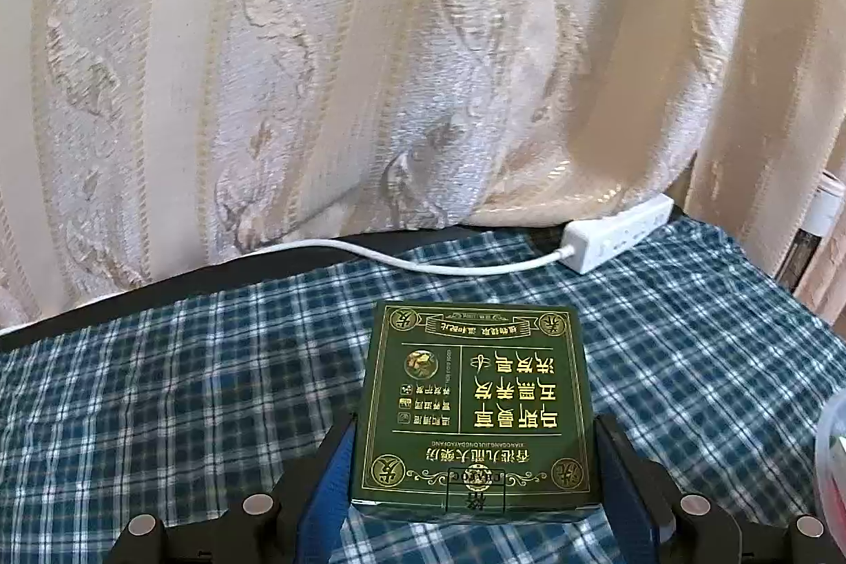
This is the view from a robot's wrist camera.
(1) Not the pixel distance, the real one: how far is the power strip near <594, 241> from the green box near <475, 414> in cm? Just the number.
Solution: 30.0
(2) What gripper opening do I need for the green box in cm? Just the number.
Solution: 6.4
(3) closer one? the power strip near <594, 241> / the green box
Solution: green box
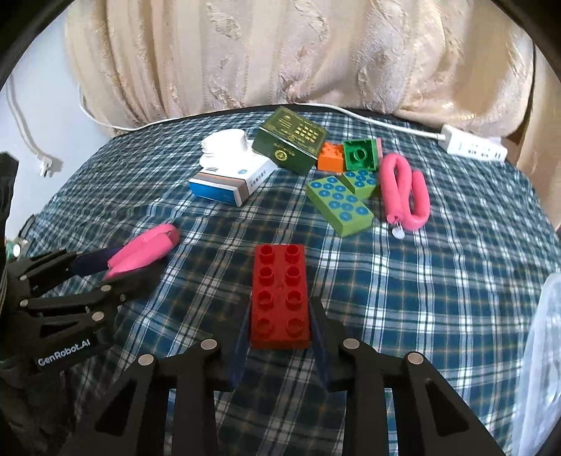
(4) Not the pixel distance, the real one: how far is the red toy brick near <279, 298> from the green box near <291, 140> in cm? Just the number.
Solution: 15.4
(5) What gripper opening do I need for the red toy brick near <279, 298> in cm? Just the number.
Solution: 2.9
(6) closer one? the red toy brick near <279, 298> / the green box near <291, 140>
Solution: red toy brick
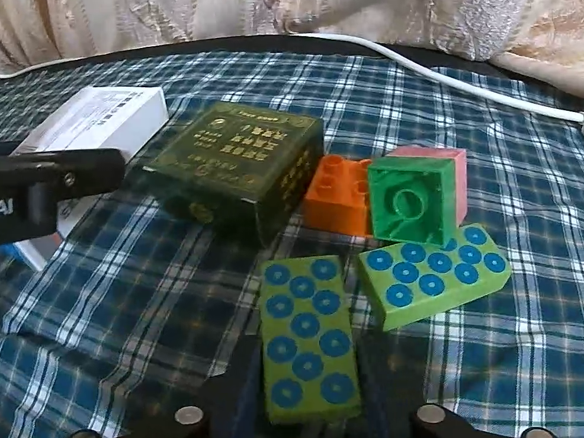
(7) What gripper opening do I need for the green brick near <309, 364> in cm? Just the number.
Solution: 2.8
